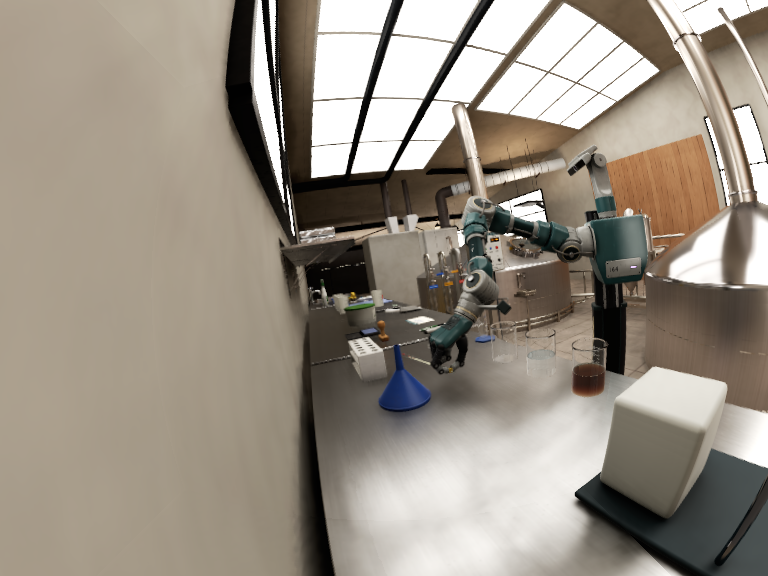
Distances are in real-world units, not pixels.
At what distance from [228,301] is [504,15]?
4815 mm

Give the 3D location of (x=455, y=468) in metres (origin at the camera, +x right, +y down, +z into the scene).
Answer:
(0.099, 0.251, 0.351)

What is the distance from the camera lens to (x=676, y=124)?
3.325 meters

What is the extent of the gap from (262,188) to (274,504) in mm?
766

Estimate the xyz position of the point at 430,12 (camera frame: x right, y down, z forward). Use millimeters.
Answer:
(601, -3561, 2618)

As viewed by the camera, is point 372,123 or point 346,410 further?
point 372,123

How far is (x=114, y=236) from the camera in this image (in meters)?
0.099

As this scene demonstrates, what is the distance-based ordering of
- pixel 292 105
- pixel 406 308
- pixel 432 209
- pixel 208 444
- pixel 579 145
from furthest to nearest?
1. pixel 432 209
2. pixel 579 145
3. pixel 292 105
4. pixel 406 308
5. pixel 208 444

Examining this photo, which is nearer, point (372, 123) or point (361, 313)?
point (361, 313)

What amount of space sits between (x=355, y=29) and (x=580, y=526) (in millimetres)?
4477

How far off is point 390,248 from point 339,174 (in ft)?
7.611

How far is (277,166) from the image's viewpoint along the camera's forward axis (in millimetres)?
1409

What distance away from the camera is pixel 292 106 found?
4.122 meters

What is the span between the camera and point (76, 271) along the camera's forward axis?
70 mm

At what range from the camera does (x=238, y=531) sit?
143mm

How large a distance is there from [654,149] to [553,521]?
305.86 inches

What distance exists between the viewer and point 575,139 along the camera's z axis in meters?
6.283

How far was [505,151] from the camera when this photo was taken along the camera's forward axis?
7.075 m

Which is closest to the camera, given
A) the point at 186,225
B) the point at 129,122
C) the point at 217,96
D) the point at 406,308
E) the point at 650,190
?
the point at 129,122

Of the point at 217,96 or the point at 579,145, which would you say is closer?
the point at 217,96

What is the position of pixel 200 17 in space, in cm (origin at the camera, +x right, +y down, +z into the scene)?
(-19.9, -29.3, 17.8)

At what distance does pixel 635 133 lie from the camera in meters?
4.450

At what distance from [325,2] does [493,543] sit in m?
4.210
